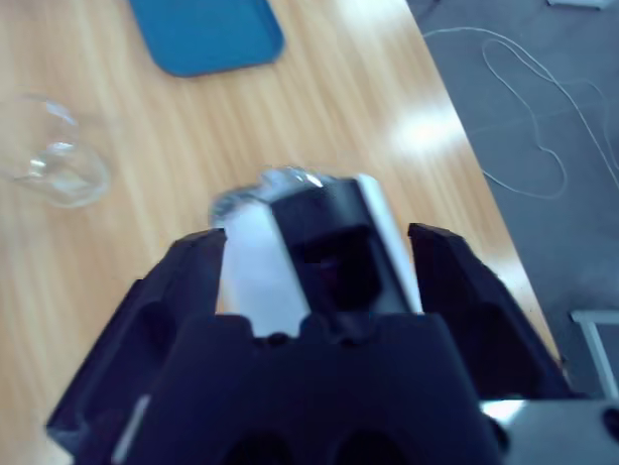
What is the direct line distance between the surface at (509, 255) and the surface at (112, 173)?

0.54 metres

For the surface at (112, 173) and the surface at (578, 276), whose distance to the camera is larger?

the surface at (578, 276)

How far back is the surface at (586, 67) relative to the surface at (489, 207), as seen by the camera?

1.56 metres

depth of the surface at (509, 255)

0.45 metres

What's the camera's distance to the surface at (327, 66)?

0.43 metres

